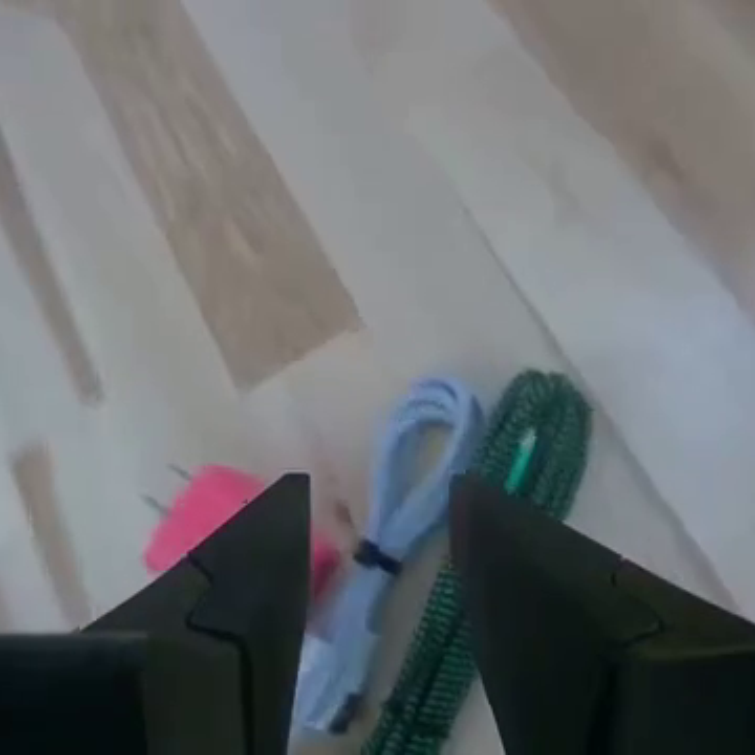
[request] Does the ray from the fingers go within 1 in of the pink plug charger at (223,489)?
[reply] No
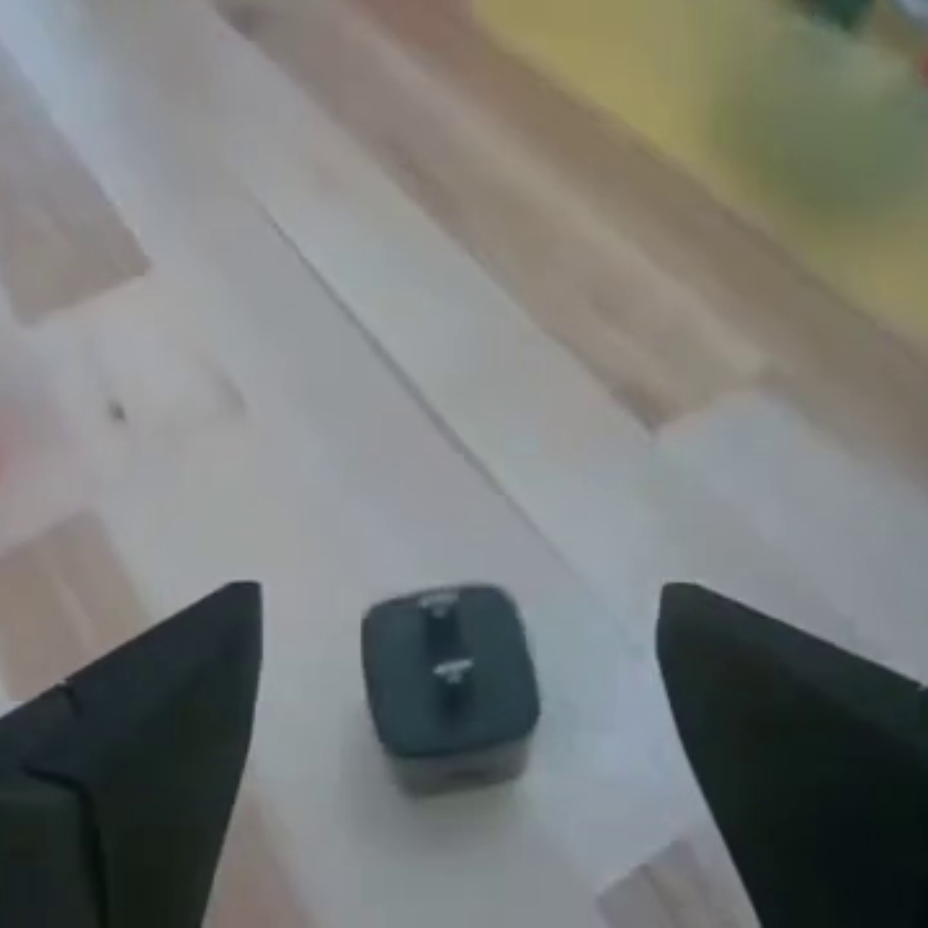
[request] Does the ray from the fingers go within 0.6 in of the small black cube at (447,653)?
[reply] No
